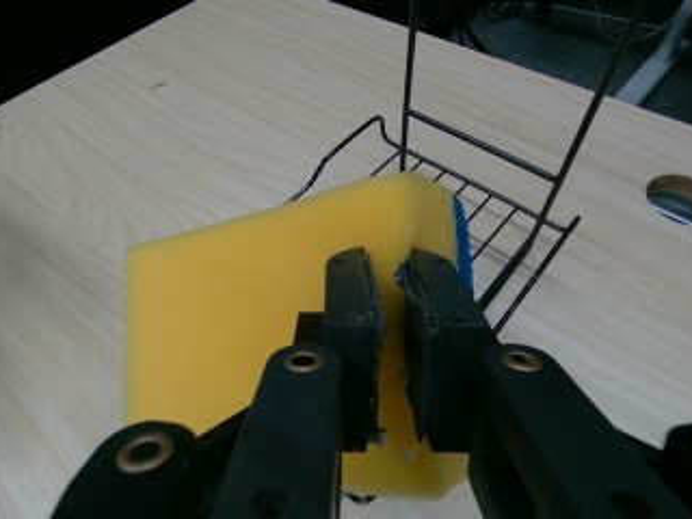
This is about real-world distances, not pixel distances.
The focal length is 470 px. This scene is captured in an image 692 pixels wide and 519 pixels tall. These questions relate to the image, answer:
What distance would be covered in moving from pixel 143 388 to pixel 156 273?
4.2cm

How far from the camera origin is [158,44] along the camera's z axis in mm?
508

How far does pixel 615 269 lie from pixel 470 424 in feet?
0.89

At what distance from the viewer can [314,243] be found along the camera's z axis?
13.1 centimetres

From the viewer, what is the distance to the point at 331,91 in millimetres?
433

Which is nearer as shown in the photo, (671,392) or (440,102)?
(671,392)

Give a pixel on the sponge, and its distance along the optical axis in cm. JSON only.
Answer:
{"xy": [232, 314], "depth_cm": 14.5}

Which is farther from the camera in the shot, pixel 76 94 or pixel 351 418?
pixel 76 94

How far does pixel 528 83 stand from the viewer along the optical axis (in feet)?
1.39

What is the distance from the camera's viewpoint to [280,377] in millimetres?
69

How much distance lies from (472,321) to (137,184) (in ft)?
1.19

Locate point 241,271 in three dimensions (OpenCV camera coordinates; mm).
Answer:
(-32, 4, 145)

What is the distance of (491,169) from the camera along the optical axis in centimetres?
36.2

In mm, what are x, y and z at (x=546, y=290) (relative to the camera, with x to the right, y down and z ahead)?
(126, 20, 296)

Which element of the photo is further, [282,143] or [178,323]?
[282,143]

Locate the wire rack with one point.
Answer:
(509, 221)

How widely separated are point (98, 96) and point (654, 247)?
0.49m

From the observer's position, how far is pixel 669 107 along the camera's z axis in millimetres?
1358

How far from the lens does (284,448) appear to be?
2.19 inches
